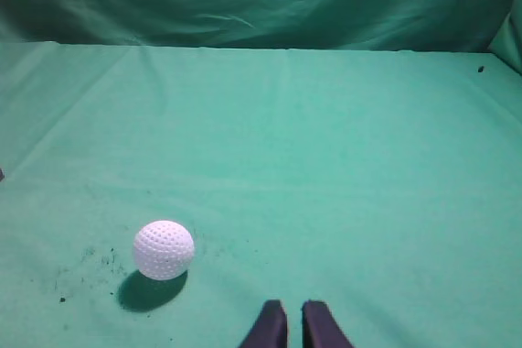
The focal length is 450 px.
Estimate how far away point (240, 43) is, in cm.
68.5
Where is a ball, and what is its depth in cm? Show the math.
Location: (163, 244)
Endpoints: (133, 250), (194, 250)
Size in the image = 194 - 133 = 61 px
Physical size ≈ 3.8 cm
Distance = focal length · physical size / size in the image = 450 · 3.8 / 61 = 28.0 cm
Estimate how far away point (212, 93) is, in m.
0.55
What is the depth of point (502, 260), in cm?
32.4
